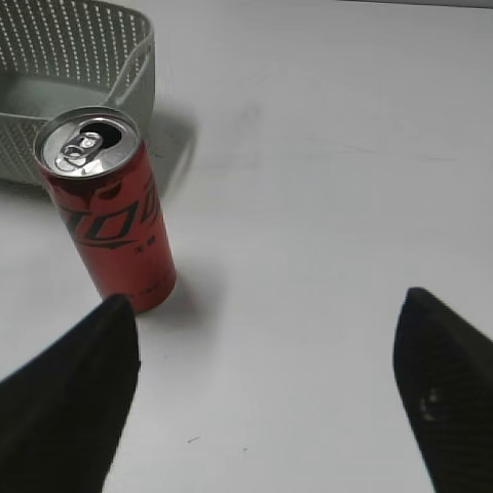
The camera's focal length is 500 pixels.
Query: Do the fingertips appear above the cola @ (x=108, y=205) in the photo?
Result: no
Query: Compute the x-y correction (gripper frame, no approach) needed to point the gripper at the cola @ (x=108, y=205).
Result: 81 millimeters to the left, then 25 millimeters down
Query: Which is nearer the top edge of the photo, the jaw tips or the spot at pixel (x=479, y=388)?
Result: the jaw tips
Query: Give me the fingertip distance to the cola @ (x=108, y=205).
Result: 169 millimeters
